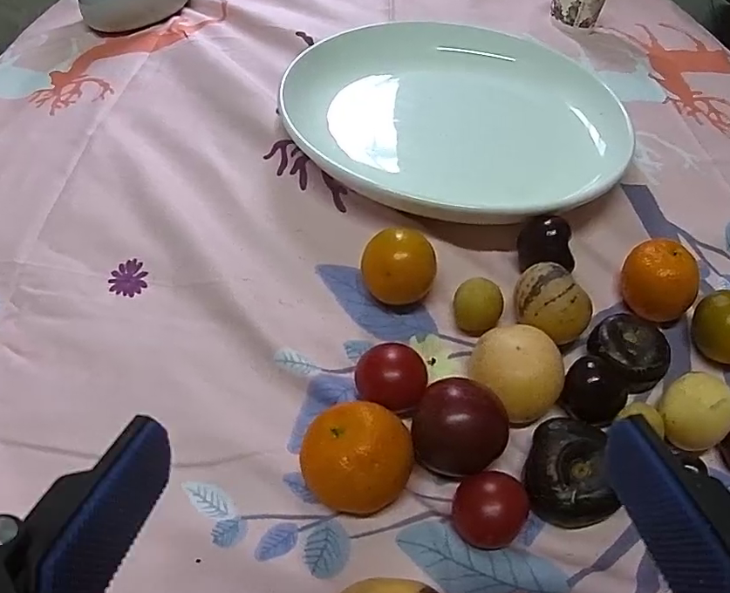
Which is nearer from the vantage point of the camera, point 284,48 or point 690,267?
point 690,267

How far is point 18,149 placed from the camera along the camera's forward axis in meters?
0.362

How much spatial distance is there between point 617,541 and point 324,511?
126 millimetres

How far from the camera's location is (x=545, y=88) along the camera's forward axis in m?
0.405

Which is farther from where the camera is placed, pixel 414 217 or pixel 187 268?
pixel 414 217

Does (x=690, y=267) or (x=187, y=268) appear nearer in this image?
(x=690, y=267)

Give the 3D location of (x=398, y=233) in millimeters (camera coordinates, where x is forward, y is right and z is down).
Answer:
(267, 17, -32)

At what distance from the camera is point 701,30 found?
0.536m

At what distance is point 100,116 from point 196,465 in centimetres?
31.4

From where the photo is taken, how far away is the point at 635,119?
0.396m

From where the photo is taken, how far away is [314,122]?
0.361m

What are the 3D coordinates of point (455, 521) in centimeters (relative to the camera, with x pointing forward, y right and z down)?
(19.2, 3.4, 8.7)

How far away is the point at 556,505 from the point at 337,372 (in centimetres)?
11.5

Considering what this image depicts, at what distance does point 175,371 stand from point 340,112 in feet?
0.746

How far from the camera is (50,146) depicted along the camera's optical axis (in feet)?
1.195

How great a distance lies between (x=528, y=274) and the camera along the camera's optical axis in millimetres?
252

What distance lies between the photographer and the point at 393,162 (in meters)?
0.345

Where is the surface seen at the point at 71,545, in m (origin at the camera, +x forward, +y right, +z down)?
(0.069, -0.047, 0.040)

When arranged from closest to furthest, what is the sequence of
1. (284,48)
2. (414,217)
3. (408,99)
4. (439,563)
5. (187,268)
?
(439,563), (187,268), (414,217), (408,99), (284,48)

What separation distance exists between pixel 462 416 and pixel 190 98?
342 mm

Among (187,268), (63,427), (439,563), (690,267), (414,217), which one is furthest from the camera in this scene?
(414,217)

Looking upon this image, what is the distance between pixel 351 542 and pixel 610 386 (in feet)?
0.435

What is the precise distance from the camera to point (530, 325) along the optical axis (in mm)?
246
